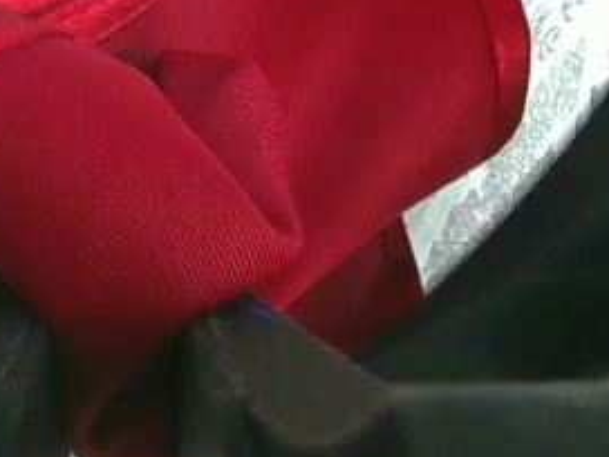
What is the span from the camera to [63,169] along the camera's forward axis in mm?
101

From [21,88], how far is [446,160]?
14.0cm

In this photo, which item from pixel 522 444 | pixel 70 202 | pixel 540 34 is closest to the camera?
pixel 522 444

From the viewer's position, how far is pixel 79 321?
10.4 centimetres

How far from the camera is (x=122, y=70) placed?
0.112 m

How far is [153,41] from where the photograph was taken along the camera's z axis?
0.139 m

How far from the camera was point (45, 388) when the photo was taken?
8.3 centimetres

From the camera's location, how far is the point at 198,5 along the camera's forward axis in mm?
146

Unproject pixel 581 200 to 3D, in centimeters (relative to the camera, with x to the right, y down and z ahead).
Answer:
(6.0, -0.7, 21.0)

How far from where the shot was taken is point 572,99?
1.381 ft

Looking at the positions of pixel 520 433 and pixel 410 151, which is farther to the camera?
pixel 410 151

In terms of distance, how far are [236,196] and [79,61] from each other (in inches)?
1.04

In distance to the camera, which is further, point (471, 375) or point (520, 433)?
point (471, 375)

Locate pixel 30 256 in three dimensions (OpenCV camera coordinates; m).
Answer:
(-0.032, 0.004, 0.102)

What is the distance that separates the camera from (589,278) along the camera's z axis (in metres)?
0.211

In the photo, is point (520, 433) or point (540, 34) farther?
point (540, 34)

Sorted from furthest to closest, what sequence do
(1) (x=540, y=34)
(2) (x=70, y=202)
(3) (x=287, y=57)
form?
(1) (x=540, y=34)
(3) (x=287, y=57)
(2) (x=70, y=202)

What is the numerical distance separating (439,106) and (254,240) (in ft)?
0.374

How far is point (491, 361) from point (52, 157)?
0.143m

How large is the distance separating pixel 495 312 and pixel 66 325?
13.4 centimetres

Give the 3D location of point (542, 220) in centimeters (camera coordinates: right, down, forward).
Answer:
(5.3, -0.2, 21.5)

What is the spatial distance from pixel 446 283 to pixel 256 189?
4.11 inches

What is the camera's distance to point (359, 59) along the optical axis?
0.194 metres
